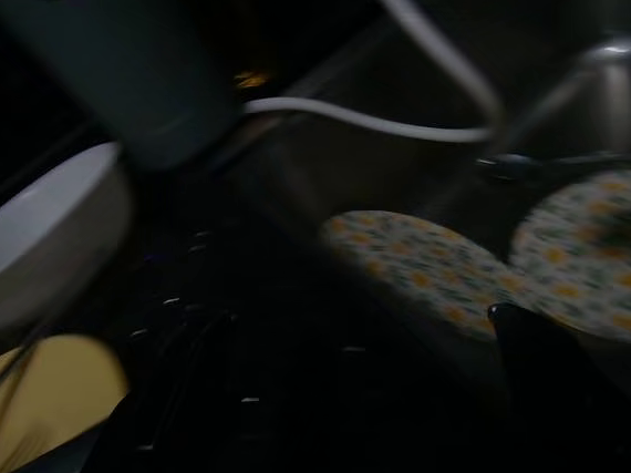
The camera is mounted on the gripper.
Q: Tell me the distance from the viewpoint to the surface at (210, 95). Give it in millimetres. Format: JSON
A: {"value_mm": 352}
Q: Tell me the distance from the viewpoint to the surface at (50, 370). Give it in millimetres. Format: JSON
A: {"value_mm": 199}
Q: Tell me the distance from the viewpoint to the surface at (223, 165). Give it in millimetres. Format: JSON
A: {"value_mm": 371}
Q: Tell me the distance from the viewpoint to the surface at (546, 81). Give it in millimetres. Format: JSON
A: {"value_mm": 480}
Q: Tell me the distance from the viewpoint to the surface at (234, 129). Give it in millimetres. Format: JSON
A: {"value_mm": 375}
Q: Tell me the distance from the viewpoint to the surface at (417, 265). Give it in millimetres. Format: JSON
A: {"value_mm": 409}
